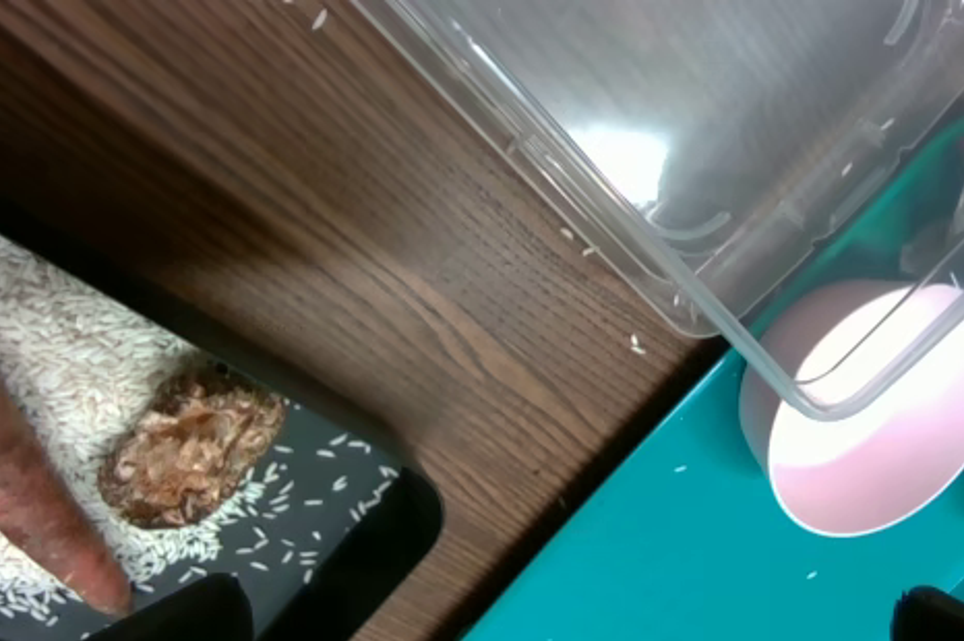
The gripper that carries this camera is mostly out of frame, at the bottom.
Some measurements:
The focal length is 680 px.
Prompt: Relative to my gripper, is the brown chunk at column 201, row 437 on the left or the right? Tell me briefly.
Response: Left, that's it.

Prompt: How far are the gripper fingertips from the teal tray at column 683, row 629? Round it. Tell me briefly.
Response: Looks like 30 centimetres.

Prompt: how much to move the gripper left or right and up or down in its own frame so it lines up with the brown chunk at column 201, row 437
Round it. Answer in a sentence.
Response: Shift 12 centimetres left and 4 centimetres down.

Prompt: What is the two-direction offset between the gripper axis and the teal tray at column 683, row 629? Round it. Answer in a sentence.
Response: Shift 6 centimetres right and 22 centimetres down.

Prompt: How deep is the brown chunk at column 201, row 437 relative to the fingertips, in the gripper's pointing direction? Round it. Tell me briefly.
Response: Roughly 12 centimetres ahead of the tips.

